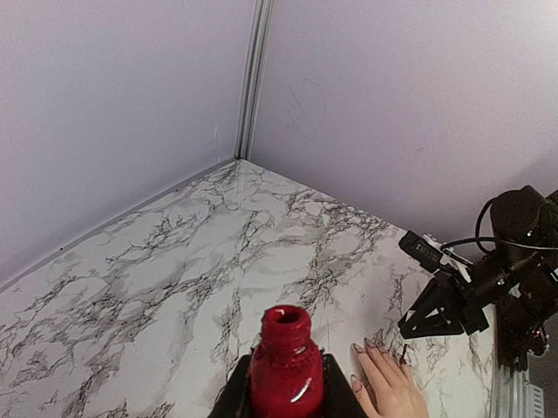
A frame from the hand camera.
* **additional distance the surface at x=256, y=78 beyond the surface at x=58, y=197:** 31.1 cm
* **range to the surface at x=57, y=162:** 37.2 cm
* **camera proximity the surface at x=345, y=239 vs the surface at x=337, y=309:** the surface at x=337, y=309
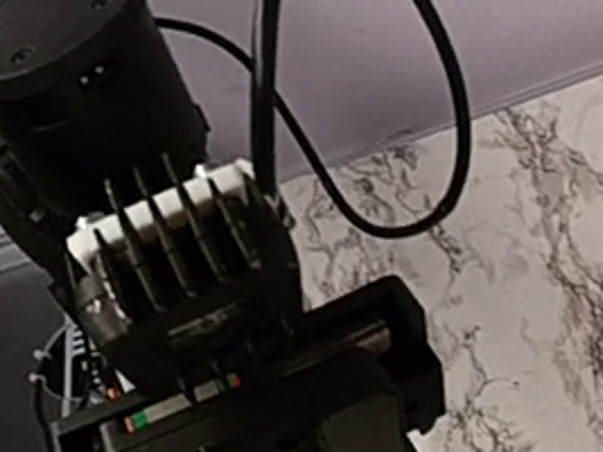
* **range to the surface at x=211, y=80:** 77.4 cm
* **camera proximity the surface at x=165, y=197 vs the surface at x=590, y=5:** the surface at x=165, y=197
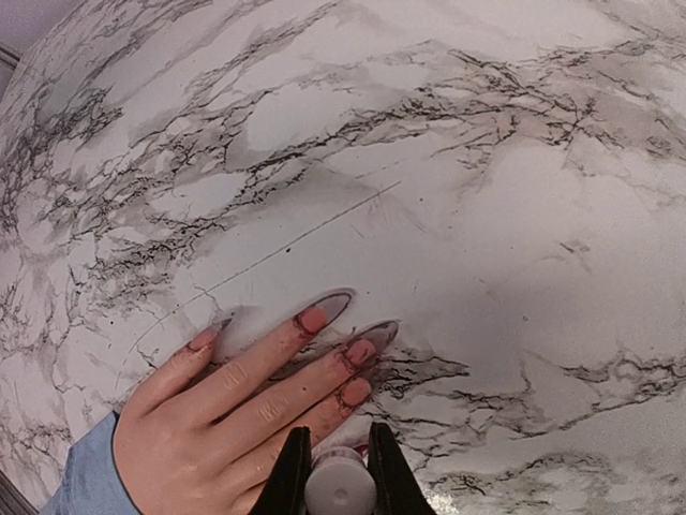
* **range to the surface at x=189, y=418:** 14.1 cm
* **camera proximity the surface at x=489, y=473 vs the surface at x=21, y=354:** the surface at x=489, y=473
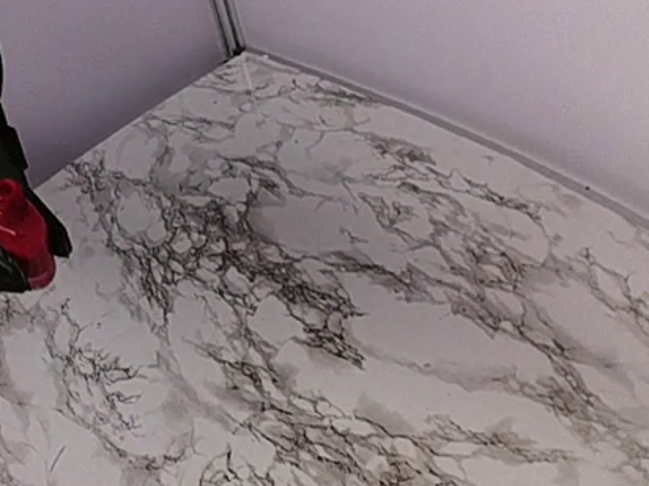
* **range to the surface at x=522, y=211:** 56.5 cm
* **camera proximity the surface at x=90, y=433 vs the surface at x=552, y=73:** the surface at x=90, y=433
